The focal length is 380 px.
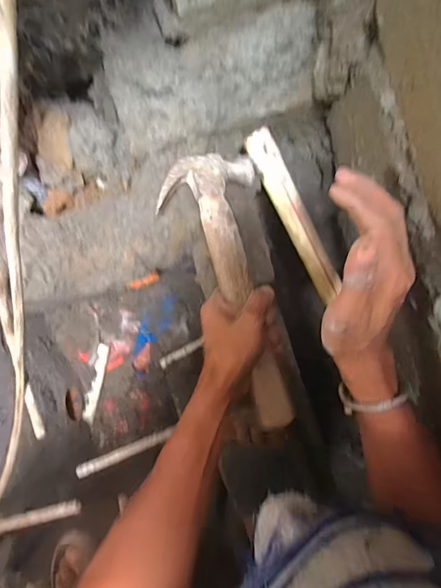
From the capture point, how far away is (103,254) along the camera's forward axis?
1.564ft

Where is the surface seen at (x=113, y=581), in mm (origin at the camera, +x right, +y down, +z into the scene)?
(-81, 216, 287)

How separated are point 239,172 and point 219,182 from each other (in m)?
0.028

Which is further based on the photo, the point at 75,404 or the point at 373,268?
the point at 75,404

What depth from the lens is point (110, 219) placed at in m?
0.471

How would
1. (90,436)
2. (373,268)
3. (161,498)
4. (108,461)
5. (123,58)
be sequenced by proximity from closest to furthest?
(373,268) < (161,498) < (123,58) < (108,461) < (90,436)

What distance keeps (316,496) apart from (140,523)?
24.1cm

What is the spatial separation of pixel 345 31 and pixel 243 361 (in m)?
0.310

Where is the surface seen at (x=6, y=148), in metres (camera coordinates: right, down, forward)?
(-0.122, -0.083, 0.217)

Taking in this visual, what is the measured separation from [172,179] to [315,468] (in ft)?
1.257

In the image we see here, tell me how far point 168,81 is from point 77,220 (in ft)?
0.668

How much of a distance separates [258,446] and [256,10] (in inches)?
18.85

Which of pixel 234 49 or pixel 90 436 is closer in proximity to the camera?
pixel 234 49

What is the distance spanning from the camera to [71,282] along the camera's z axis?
1.585ft

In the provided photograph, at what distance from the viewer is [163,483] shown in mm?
326

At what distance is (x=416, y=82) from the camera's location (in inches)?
10.83

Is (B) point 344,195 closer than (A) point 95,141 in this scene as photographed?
Yes

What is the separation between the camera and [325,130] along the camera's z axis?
0.491 meters

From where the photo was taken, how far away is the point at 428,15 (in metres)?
0.241

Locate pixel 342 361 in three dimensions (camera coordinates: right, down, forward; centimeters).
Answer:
(9.9, 5.5, 30.8)

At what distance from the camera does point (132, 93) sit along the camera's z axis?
41.9 cm

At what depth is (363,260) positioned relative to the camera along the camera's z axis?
0.249 metres

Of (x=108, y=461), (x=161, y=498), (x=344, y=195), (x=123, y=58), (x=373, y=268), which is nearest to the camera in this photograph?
(x=373, y=268)
